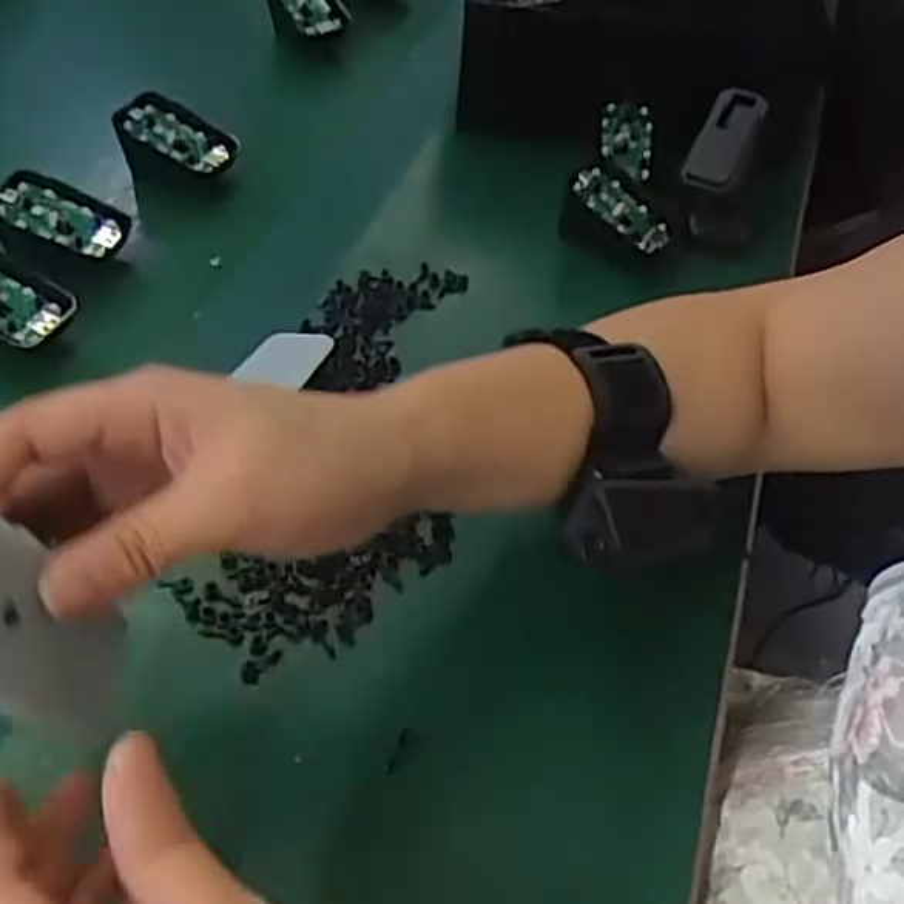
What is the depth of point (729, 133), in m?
0.556
